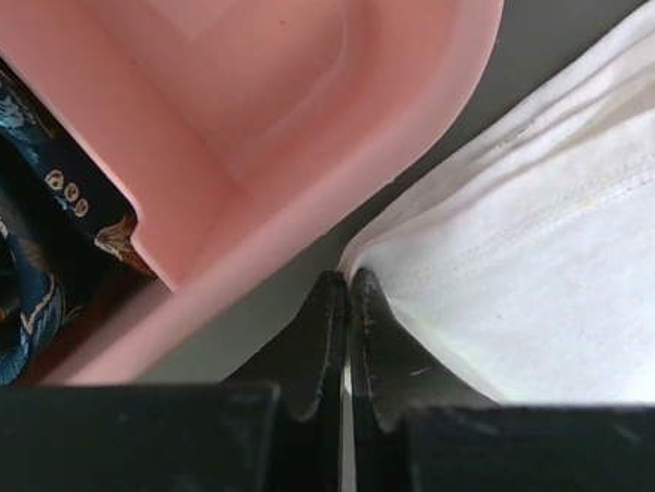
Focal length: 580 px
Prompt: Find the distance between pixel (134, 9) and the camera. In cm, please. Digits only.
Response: 14.2

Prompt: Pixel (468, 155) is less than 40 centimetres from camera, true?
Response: yes

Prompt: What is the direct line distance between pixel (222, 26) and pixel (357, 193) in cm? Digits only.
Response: 8.4

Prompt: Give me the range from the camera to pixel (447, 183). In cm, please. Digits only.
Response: 15.3

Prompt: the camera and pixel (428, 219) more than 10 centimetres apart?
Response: yes

